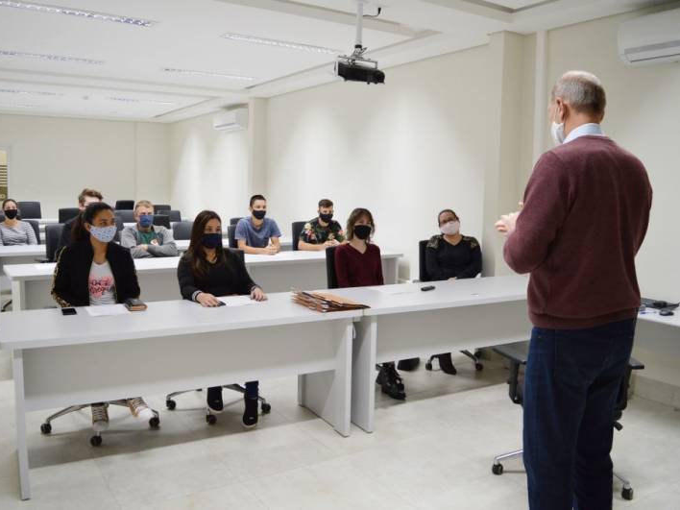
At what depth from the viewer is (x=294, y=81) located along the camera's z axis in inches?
314

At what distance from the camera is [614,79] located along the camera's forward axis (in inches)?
188

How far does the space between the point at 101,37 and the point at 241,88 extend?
122 inches

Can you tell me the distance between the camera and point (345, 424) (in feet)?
12.2

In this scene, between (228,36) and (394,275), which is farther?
(394,275)

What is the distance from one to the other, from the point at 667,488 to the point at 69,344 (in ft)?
9.88

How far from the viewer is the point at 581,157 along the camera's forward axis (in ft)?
5.81

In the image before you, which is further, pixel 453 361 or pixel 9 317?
pixel 453 361

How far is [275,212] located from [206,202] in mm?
3082

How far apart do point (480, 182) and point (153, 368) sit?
3.67 metres

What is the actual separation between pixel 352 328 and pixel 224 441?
98 cm

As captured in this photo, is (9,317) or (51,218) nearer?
(9,317)

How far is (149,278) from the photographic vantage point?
18.1ft

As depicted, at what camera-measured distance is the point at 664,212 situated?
4.54 meters

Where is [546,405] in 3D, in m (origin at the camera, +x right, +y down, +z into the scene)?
(0.61, 0.45, 1.88)

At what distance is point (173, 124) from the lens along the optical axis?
548 inches

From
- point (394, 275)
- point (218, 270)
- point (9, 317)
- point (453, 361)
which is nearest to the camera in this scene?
point (9, 317)

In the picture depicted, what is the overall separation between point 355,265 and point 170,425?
1679mm

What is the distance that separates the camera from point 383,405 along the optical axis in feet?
14.1

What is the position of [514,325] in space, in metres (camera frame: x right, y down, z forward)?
(1.26, 0.51, 4.58)

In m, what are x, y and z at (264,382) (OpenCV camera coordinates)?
(-0.57, 0.96, 4.76)

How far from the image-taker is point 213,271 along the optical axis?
12.8 feet

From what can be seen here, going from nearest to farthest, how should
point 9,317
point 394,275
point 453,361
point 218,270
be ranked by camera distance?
1. point 9,317
2. point 218,270
3. point 453,361
4. point 394,275
